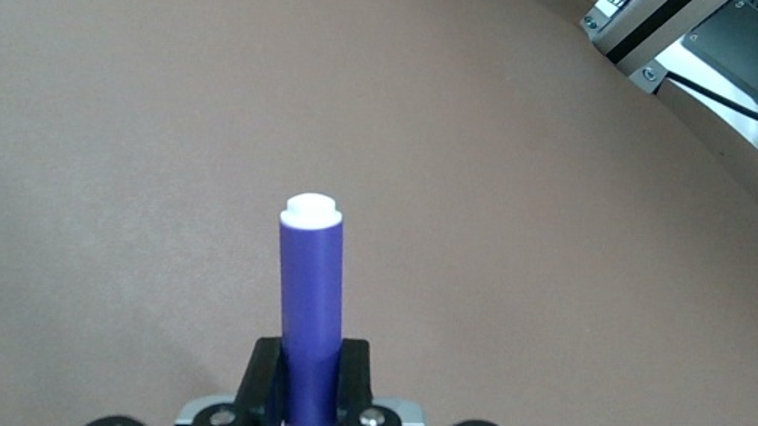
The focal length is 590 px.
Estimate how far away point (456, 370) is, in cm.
30.6
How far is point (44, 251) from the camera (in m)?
0.279
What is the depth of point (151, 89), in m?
0.329
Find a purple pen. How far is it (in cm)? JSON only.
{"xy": [310, 222], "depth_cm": 13.6}
